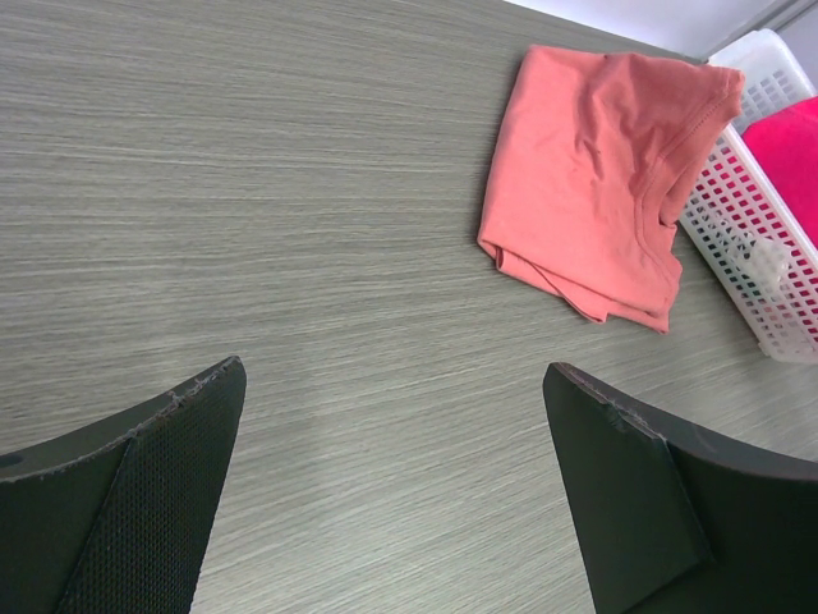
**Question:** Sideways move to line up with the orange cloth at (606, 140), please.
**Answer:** I'd say 7.4 inches right.

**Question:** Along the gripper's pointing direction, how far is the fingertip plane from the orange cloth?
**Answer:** 13.1 inches or so.

